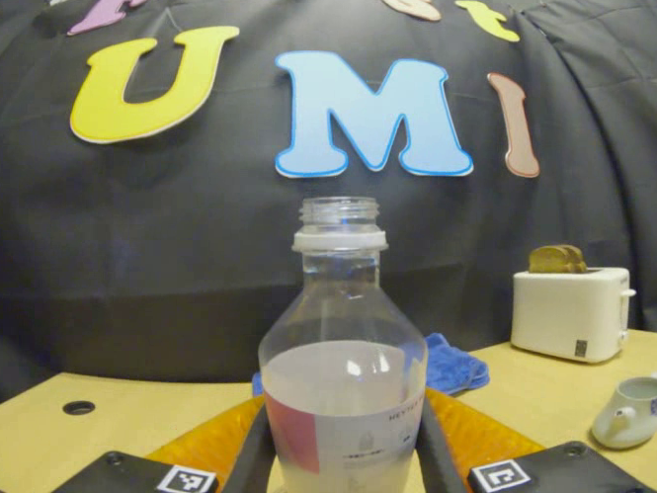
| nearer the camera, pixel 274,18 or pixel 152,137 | Pixel 152,137 |
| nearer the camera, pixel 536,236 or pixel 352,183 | Pixel 352,183 |
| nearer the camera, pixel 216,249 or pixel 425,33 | Pixel 216,249 |
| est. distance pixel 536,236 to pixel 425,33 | 67.8 centimetres |
